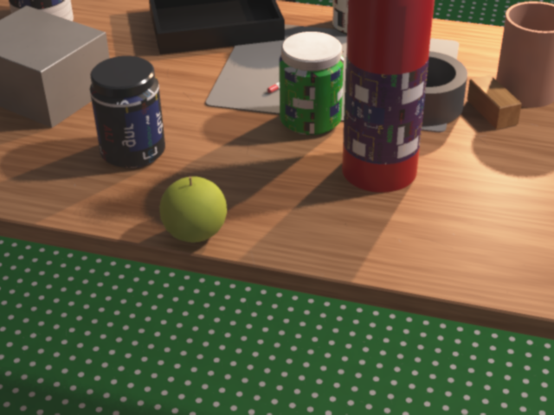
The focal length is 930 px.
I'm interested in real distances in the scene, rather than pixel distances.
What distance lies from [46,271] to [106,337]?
0.950 feet

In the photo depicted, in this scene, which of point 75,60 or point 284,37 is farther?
point 284,37

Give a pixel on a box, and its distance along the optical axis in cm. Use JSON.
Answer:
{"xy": [35, 64], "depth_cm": 113.2}

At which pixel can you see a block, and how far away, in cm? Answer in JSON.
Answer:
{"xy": [493, 102], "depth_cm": 114.2}

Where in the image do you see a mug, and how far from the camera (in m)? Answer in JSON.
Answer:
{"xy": [537, 52], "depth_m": 1.141}

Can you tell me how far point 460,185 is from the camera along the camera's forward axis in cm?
106.7

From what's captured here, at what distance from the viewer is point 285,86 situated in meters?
1.113

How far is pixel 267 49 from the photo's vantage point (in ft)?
4.305

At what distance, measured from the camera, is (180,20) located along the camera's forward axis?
1.378 meters

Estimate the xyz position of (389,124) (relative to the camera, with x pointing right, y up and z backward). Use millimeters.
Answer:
(121, 89, -1000)

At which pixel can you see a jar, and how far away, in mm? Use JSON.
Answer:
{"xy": [311, 83], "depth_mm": 1092}

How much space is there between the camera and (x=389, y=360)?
2.071m

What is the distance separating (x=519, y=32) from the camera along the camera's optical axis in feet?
3.729

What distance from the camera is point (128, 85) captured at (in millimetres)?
1032

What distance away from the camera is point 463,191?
105.8 cm

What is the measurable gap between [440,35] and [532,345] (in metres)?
1.004

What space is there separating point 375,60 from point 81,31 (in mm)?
433

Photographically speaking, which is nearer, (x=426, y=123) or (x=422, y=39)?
(x=422, y=39)

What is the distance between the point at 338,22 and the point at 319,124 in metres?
0.266

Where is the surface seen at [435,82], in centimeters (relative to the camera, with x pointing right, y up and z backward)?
(20.8, 16.4, -121.5)

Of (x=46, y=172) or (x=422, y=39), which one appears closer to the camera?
(x=422, y=39)
